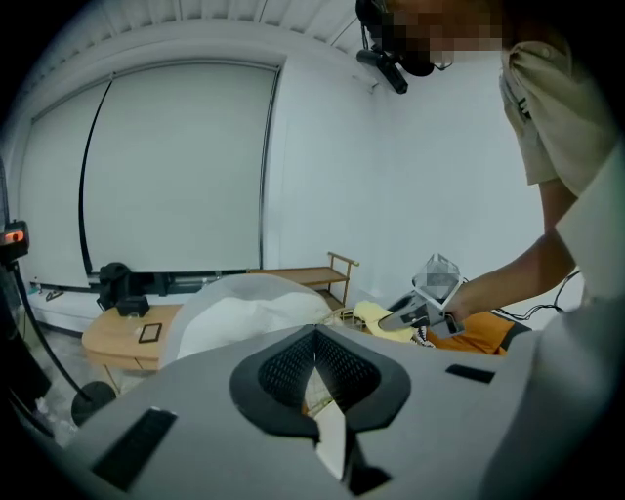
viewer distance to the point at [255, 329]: 43.8 cm
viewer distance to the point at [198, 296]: 52.1 cm
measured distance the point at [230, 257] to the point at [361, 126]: 169.9 cm
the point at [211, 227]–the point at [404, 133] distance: 197.9 cm
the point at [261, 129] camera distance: 96.0 cm
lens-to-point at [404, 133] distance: 112.4 cm
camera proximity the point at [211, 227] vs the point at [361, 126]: the point at [211, 227]
